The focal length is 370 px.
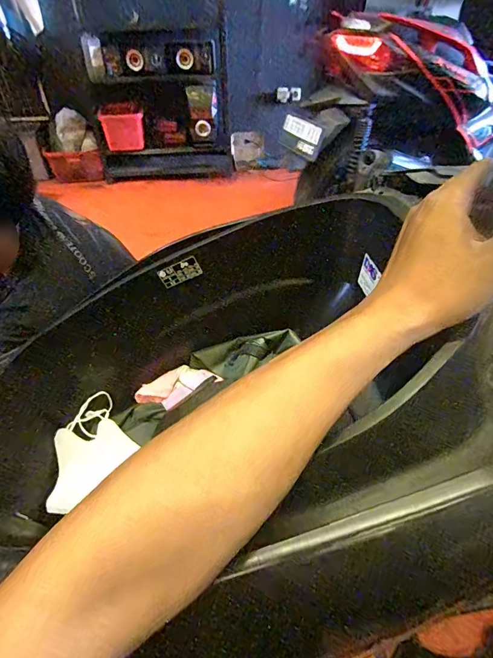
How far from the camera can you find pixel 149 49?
2157mm

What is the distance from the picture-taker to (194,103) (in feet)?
7.519

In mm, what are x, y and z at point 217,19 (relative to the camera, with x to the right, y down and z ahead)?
(-166, -1755, 2093)

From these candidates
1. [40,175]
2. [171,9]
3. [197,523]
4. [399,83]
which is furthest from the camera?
[40,175]

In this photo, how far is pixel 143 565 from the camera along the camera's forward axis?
177 millimetres

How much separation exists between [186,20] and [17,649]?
9.015 feet

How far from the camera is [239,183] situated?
2.562 meters

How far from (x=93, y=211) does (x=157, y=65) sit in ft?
3.111

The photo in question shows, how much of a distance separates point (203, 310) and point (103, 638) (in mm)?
399

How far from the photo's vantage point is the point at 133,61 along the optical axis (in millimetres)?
2145

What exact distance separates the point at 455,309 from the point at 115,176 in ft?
8.642

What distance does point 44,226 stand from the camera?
66.0cm

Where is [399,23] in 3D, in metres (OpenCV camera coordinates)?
(0.510, -1.021, 1.235)

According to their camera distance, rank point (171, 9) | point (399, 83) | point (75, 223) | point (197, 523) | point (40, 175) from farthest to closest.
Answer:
point (40, 175)
point (171, 9)
point (399, 83)
point (75, 223)
point (197, 523)

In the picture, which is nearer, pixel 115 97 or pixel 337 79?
pixel 337 79

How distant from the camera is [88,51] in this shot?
6.986ft

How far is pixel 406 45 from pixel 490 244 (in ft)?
4.689

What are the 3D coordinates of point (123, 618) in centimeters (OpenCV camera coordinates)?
(-5.7, 13.5, 17.2)

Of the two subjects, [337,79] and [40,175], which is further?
[40,175]

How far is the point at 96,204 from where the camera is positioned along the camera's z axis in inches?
91.68

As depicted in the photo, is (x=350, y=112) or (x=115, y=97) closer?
(x=350, y=112)

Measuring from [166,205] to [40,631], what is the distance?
2.552 metres

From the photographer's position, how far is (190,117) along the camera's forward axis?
7.711 ft
